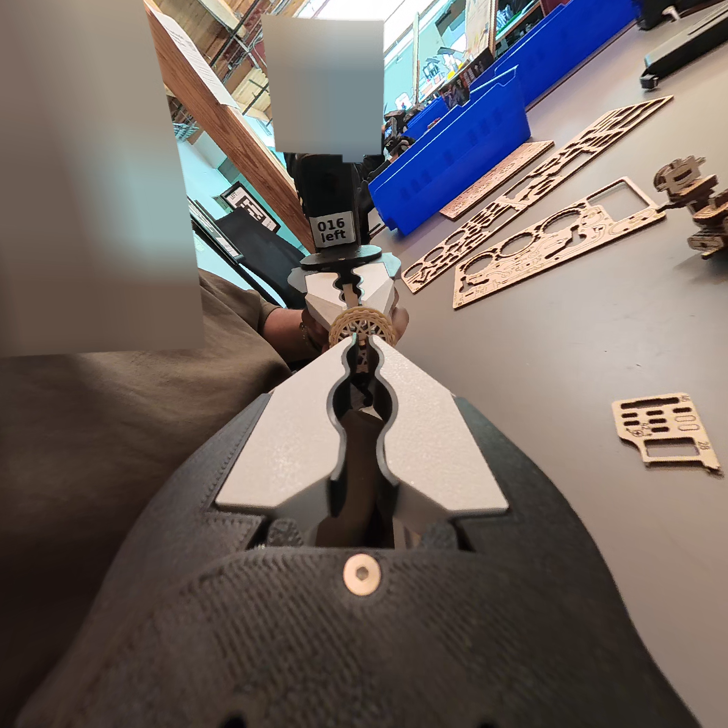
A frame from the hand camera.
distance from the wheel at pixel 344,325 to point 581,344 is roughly 15.5 centimetres
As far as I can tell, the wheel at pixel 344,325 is 15.3 centimetres from the camera.
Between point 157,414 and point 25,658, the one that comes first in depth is point 25,658.
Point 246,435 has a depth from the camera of 8.1 centimetres.
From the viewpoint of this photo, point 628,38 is 55.7 centimetres away.
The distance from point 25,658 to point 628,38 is 103.4 centimetres.
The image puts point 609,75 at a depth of 49.5 centimetres.
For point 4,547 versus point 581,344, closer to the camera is point 4,547.
